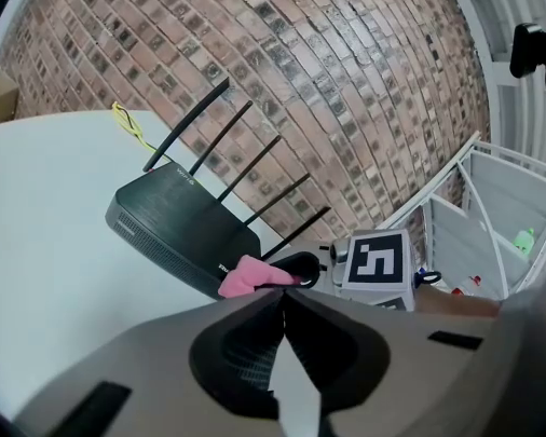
<question>How far is the router at pixel <163, 222> away from point <398, 156>? Reply in plain English.</question>
<answer>roughly 806 mm</answer>
<question>How far is the cloth at pixel <255, 277> away from point <343, 254>? Reply in plain English.</question>
<answer>roughly 116 mm</answer>
<question>How far is point <336, 286> away from point <226, 60>? Reply in plain English.</question>
<answer>roughly 594 mm</answer>
<question>How far is point <394, 68> away from point <201, 62>? Reply in plain English.</question>
<answer>roughly 670 mm</answer>
<question>Which one is less deep in the scene, the router at pixel <163, 222> or point <201, 62>? Reply in plain English.</question>
<answer>Pretty sure it's the router at pixel <163, 222>.</answer>
